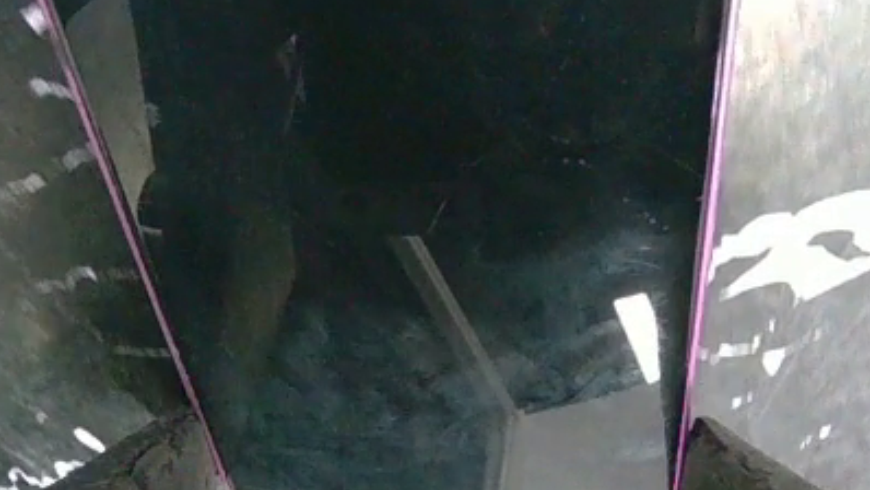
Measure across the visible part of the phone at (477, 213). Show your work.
Real size ~ 7.3 cm
Edge pixels: (119, 213), (713, 213)
Size in pixels = 713 - 119 = 594 px
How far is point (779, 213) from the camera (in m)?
0.130
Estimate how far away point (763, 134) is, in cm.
12.1
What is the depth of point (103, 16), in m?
0.099
